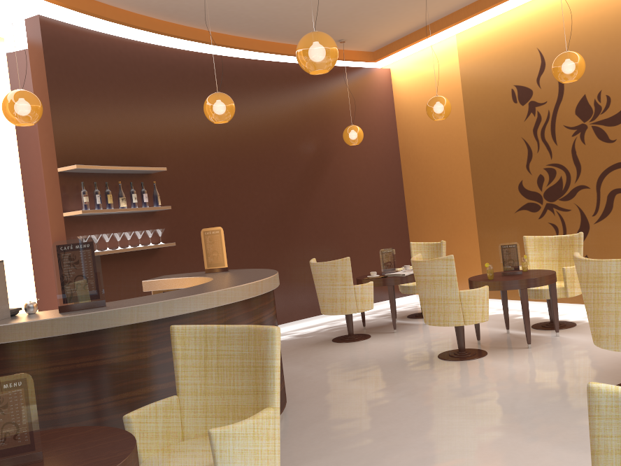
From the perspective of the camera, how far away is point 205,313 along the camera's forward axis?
3.86 meters

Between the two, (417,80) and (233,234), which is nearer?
(233,234)

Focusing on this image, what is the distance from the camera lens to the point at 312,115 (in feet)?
30.1

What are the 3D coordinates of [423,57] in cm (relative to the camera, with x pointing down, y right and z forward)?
(-265, 171, 936)

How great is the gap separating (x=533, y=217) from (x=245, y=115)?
4.04m

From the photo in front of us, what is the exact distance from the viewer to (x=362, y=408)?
4732 millimetres

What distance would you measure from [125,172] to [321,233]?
3.22m

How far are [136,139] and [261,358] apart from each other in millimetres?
4864

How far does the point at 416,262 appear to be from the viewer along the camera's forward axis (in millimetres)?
5887

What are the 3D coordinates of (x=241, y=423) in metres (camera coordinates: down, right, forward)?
(0.78, -0.28, 2.53)

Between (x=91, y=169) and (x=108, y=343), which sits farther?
(x=91, y=169)

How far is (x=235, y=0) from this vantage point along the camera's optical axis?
691 cm

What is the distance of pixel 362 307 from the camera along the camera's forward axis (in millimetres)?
7238

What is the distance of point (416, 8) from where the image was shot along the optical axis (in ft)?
25.7

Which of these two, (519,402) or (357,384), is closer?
(519,402)

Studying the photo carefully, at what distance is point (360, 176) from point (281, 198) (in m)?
1.52

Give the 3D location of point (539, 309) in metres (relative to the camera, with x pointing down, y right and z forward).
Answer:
(0.99, 2.97, 7.97)

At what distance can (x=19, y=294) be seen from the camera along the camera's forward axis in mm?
6571

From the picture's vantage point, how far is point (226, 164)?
26.9 ft

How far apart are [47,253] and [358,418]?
4487mm

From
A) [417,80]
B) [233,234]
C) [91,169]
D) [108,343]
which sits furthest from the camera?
[417,80]

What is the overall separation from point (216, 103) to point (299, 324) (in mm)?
4121

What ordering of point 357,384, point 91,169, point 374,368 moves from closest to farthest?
1. point 357,384
2. point 374,368
3. point 91,169
